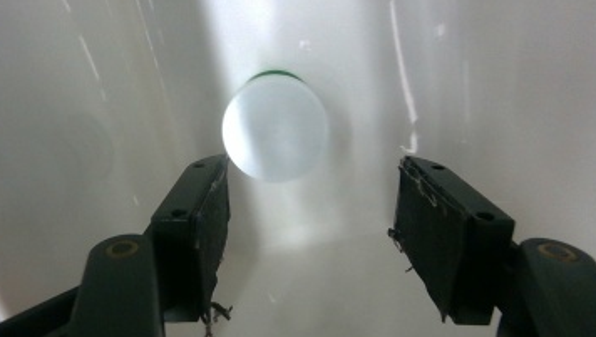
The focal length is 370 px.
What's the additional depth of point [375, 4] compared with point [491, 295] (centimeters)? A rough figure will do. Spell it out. nine centimetres
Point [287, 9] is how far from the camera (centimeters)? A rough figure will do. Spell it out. seventeen centimetres
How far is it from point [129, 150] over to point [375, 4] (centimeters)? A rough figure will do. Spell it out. fourteen centimetres
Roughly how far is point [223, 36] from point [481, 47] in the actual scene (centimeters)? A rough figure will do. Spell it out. thirteen centimetres
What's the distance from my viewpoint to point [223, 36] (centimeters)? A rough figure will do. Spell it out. seventeen centimetres
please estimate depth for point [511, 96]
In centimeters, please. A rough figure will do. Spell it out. nineteen centimetres
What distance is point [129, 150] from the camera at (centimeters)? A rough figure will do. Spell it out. nineteen centimetres
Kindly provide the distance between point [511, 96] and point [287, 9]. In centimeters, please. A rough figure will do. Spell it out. twelve centimetres
